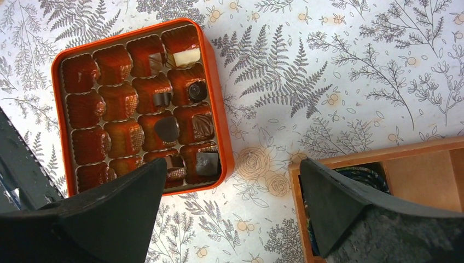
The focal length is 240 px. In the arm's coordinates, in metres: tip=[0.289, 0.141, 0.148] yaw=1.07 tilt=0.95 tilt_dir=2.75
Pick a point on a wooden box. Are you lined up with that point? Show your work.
Wooden box: pixel (421, 167)
Where the gripper would land if lowered vertically: (252, 156)
Offset right in the image ≈ 0.188 m
Offset up in the image ≈ -0.012 m
Image right, in the arm's axes = (cos(yaw), sin(yaw)) = (cos(1.07), sin(1.07)) = (0.480, 0.877)
Image up, in the arm's axes = (-sin(yaw), cos(yaw)) = (-0.877, 0.480)
Move = offset right × image right + offset up × image up = 0.188 × (0.480, 0.877) + (-0.012) × (-0.877, 0.480) = (0.101, 0.159) m
New position = tip + move = (0.289, 0.141) + (0.101, 0.159) = (0.390, 0.300) m
Length of the move = √(0.101² + 0.159²) = 0.188 m
Lined up (within 0.02 m)? 0.188 ≥ 0.02, so no
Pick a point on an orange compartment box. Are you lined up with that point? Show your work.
Orange compartment box: pixel (137, 84)
Where the gripper would land if lowered vertically: (252, 156)
Offset right in the image ≈ -0.129 m
Offset up in the image ≈ 0.086 m
Image right, in the arm's axes = (cos(yaw), sin(yaw)) = (cos(1.07), sin(1.07)) = (0.480, 0.877)
Image up, in the arm's axes = (-sin(yaw), cos(yaw)) = (-0.877, 0.480)
Move = offset right × image right + offset up × image up = -0.129 × (0.480, 0.877) + 0.086 × (-0.877, 0.480) = (-0.137, -0.072) m
New position = tip + move = (0.289, 0.141) + (-0.137, -0.072) = (0.152, 0.069) m
Length of the move = √((-0.137)² + (-0.072)²) = 0.155 m
Lined up (within 0.02 m)? 0.155 ≥ 0.02, so no
